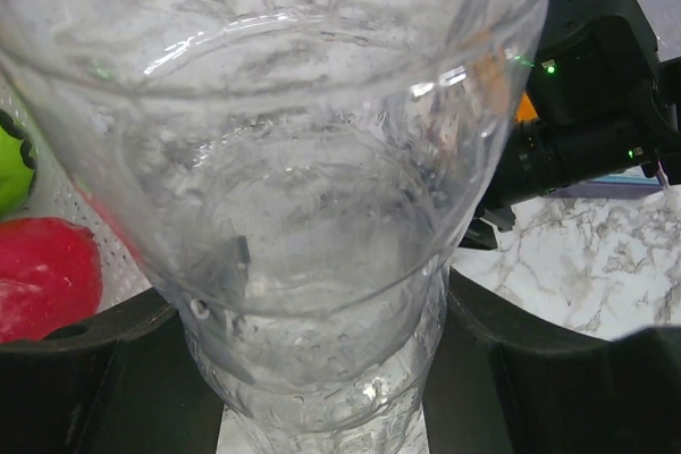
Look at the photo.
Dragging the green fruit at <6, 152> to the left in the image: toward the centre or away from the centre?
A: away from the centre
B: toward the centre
A
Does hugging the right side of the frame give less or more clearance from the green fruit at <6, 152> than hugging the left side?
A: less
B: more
B
